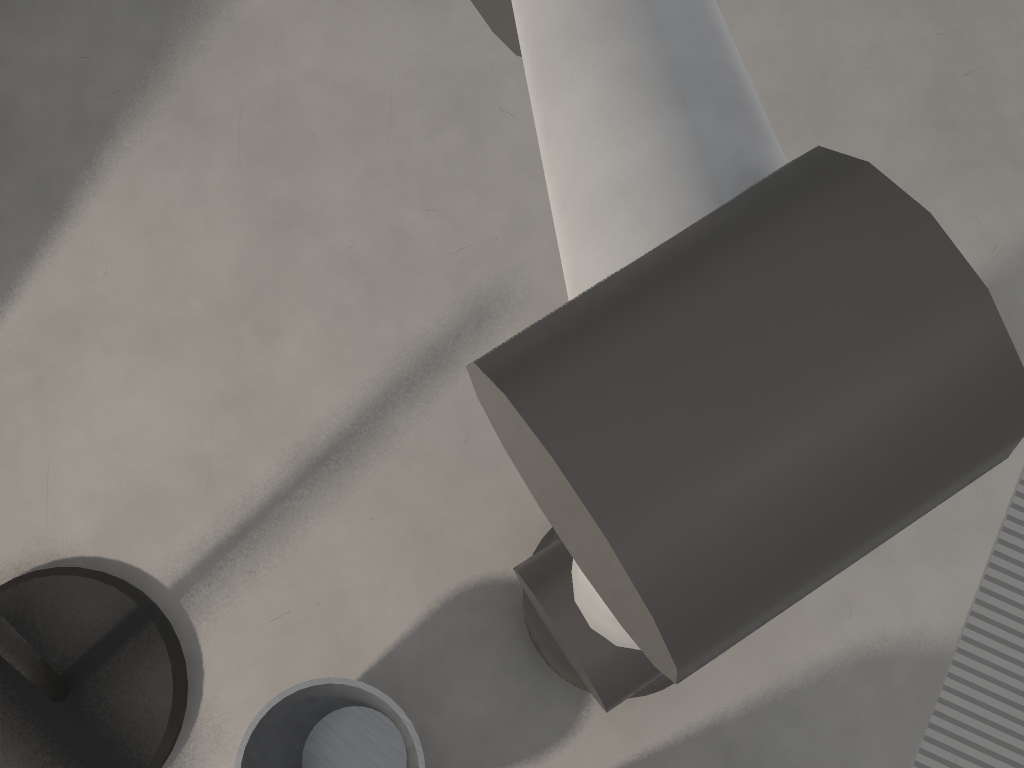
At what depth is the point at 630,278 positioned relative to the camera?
0.858 ft

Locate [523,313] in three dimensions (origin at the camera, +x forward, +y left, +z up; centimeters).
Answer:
(75.7, -0.7, 4.2)

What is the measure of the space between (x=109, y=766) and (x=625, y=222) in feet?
1.719

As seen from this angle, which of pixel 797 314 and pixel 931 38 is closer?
pixel 797 314

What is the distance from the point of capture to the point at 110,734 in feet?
2.251

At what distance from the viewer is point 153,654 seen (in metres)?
0.695

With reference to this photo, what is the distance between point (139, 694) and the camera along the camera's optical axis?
69.1 cm

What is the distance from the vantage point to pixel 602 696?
22.99 inches

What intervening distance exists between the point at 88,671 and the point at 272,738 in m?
0.127

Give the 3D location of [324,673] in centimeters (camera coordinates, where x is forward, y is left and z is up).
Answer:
(71.1, 10.6, -16.4)

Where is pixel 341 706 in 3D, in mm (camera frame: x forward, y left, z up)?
(697, 94, -179)

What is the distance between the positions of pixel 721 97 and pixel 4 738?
1.837 ft

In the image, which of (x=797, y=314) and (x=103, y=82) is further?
(x=103, y=82)

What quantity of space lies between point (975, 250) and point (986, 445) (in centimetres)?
55.2

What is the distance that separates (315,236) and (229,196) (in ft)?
0.196

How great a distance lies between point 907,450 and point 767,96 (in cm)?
58.3

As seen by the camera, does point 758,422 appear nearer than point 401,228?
Yes

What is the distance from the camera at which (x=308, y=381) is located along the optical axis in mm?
748

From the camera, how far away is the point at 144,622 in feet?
2.294

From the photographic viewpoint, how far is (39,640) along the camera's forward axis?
69.7 cm

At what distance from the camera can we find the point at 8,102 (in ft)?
2.579
